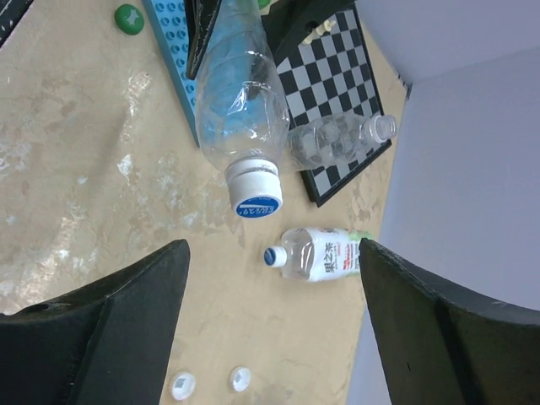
Q: Relative to the gripper's fingertips, what are the x, y and z of the blue baseplate? Camera axes x right, y down, z forward; units centimeters.
A: [-12.9, -24.5, 23.8]
Q: How many centimeters is the bottle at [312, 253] from the camera along each axis? The axes are x right, y down, z forward; give signed x, y, z.
A: [5.3, 6.8, 48.9]
